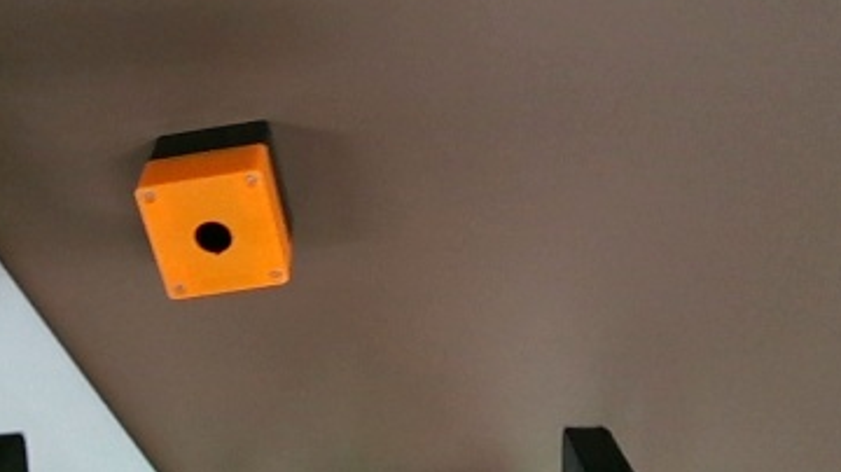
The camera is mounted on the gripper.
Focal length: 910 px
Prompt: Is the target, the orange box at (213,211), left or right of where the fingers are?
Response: Left.

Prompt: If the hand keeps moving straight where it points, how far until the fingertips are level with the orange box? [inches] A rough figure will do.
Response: Approx. 13 in.

